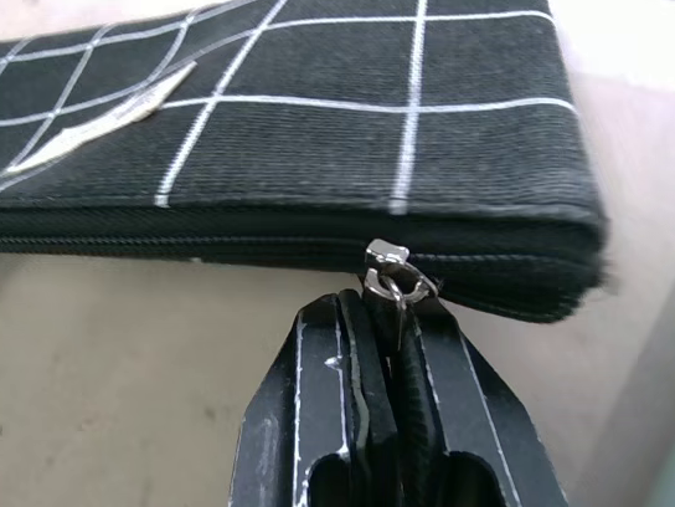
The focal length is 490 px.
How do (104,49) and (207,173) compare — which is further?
(104,49)

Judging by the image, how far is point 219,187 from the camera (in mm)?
101

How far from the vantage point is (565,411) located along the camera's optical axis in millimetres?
105

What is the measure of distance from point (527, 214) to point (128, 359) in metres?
0.10

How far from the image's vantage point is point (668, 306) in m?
0.11

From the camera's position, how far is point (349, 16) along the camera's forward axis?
139 millimetres

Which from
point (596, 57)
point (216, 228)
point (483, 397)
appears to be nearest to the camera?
point (483, 397)

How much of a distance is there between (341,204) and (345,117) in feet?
0.10

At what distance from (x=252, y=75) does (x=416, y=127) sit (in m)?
0.05

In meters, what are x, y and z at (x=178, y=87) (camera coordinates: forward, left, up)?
(0.135, 0.045, 0.047)

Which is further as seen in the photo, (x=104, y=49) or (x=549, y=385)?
(x=104, y=49)

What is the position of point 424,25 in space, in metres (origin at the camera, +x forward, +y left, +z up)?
(0.130, -0.023, 0.061)

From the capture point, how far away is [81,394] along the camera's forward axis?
0.12 metres

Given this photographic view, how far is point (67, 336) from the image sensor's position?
5.22 inches

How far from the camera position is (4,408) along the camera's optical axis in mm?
128

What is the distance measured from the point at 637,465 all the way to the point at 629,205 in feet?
0.20

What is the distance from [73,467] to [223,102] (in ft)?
0.32

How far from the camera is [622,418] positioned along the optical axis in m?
0.10

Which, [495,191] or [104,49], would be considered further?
[104,49]

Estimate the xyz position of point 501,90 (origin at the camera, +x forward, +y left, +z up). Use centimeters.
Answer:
(10.9, -3.6, 3.6)

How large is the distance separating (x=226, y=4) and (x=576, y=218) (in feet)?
0.49

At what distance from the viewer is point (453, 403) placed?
6.3cm

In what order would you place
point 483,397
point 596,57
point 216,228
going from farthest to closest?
point 596,57 > point 216,228 > point 483,397
